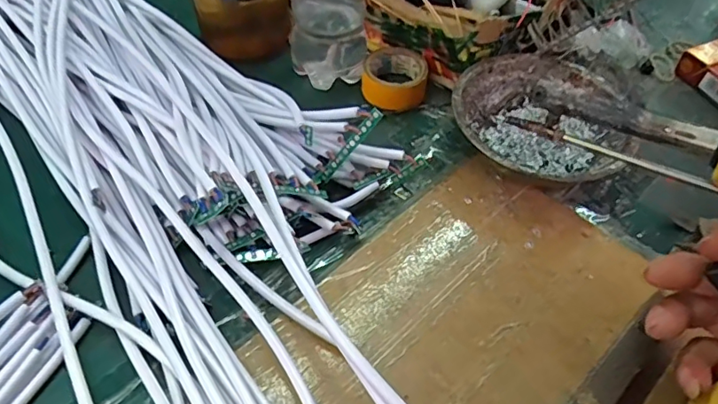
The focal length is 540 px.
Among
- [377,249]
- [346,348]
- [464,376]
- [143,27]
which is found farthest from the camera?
[143,27]

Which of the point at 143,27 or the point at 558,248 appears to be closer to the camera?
the point at 558,248

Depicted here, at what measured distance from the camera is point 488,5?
0.418 meters

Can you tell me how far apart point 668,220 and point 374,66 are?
254 millimetres

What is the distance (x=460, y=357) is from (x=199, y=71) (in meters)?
0.273

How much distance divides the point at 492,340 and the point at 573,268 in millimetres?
79

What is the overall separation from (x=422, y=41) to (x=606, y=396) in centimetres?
29.5

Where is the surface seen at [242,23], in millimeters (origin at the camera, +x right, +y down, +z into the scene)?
(-100, -154, 465)

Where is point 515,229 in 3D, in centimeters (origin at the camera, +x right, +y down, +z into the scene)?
(10.5, 1.9, 36.2)

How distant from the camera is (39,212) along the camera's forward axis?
34.4 centimetres

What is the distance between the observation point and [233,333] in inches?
12.38

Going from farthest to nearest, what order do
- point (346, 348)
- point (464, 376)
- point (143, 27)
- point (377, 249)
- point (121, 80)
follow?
point (143, 27)
point (121, 80)
point (377, 249)
point (464, 376)
point (346, 348)

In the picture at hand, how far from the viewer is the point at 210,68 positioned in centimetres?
40.9

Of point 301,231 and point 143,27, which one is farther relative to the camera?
point 143,27

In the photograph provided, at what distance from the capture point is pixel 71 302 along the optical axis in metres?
0.306

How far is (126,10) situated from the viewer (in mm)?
449

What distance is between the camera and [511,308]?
0.325 meters

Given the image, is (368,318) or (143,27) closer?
(368,318)

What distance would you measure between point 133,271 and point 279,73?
0.225 m

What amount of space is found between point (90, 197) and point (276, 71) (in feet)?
0.646

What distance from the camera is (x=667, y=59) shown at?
49.0 cm

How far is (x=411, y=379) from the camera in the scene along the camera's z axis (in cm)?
29.7

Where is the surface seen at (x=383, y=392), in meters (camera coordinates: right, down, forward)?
(0.011, 0.086, 0.243)
